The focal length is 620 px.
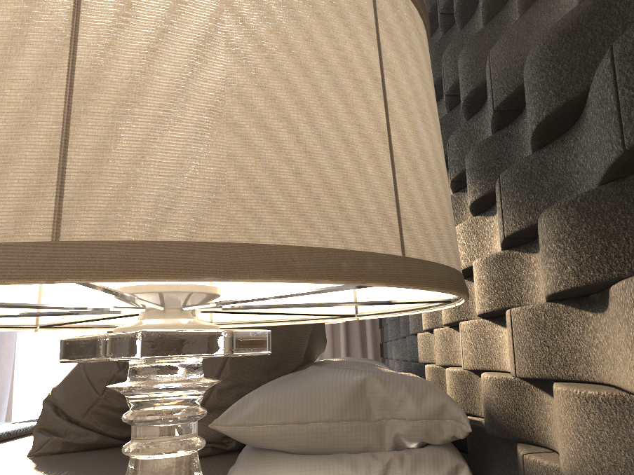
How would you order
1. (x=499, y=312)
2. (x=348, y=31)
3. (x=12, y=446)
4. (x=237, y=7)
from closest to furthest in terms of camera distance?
(x=237, y=7)
(x=348, y=31)
(x=499, y=312)
(x=12, y=446)

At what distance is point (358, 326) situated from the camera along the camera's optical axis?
4451 millimetres

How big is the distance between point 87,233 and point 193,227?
0.14ft

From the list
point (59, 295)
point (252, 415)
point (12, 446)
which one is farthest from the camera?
point (12, 446)

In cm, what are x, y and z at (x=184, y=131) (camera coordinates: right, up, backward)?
(-6, 5, -29)

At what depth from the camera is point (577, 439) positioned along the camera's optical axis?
61cm

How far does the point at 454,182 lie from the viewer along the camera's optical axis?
1.32 m

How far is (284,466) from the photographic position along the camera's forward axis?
1.11 meters

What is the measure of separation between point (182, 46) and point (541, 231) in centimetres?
52

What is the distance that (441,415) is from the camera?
1.12 metres

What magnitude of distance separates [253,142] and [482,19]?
0.86 metres

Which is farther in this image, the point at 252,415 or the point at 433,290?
the point at 252,415

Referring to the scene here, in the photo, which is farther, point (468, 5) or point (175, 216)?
point (468, 5)

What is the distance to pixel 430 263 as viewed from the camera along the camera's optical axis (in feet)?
1.19

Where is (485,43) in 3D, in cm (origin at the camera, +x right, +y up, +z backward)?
(29, 34, -104)

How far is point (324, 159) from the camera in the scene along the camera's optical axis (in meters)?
0.32

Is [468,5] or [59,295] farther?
[468,5]

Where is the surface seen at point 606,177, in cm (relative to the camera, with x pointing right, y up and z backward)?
(28, 6, -57)

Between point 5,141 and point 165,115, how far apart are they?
0.07 m

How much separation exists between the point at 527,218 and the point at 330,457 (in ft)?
1.91

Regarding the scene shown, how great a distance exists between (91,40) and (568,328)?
615 mm

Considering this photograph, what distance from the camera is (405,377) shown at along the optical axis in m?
1.22

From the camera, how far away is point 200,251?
28 centimetres
